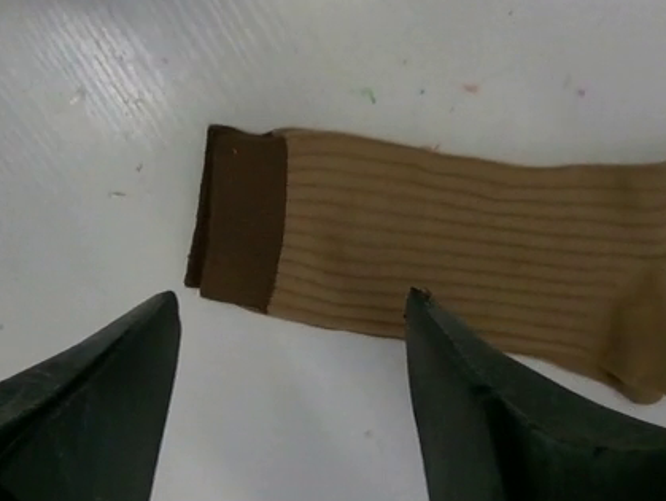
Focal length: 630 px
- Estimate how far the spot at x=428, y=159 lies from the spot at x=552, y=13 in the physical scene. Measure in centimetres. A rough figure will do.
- I'd say 7 centimetres.
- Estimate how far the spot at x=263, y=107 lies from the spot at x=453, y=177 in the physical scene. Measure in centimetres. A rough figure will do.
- I'd say 8 centimetres.
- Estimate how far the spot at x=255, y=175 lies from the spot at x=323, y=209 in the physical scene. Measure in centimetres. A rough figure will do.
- I'd say 3 centimetres.
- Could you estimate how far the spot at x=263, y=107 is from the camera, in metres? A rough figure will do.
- That's 0.24 metres.
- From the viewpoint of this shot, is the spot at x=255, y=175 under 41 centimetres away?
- yep
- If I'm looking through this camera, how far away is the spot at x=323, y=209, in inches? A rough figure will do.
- The depth is 10 inches.
